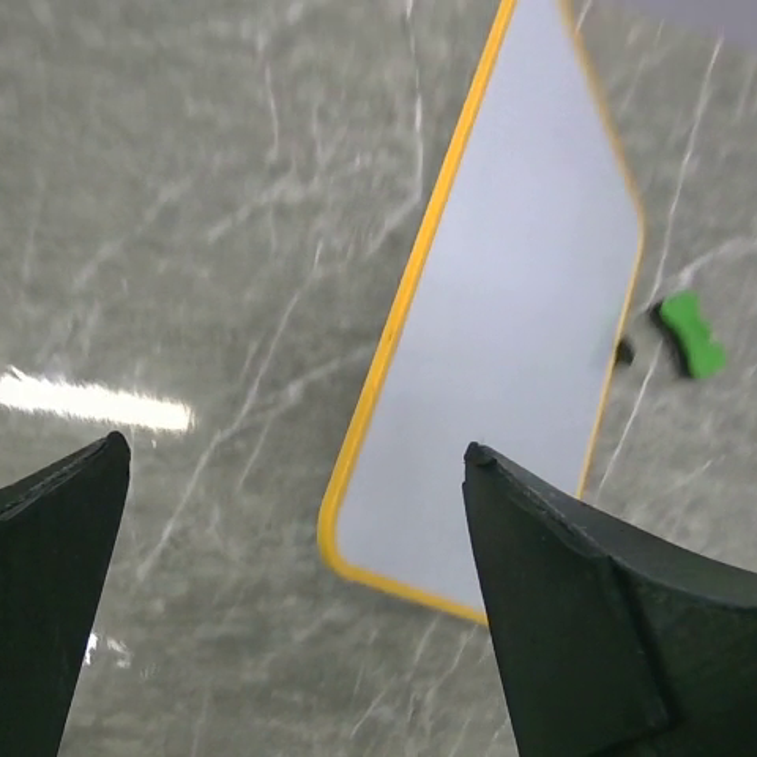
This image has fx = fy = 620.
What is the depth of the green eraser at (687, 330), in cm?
51.6
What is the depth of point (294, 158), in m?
0.490
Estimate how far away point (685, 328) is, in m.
0.520
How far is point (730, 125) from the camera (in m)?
0.606
